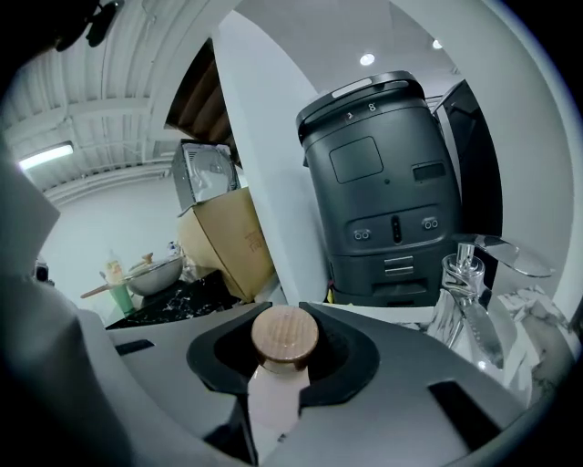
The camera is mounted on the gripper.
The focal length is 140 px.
Query: What's the spatial distance between the surface at (409, 203) and the wooden cap located at (284, 336)?
Result: 0.494 m
Query: Say the depth of the wooden cap located at (284, 336).
Result: 0.075 m
Query: If you stretched a string from the surface at (339, 297) straight to the surface at (241, 117), how long would it be?
Result: 0.945 m
Query: Tell me the distance from the viewpoint to the surface at (223, 119).
Result: 1.429 m
Query: Who is nearer to the camera, the surface at (241, 117) or the surface at (409, 203)?
Result: the surface at (409, 203)
Query: Range to the surface at (339, 297)?
Result: 0.610 m
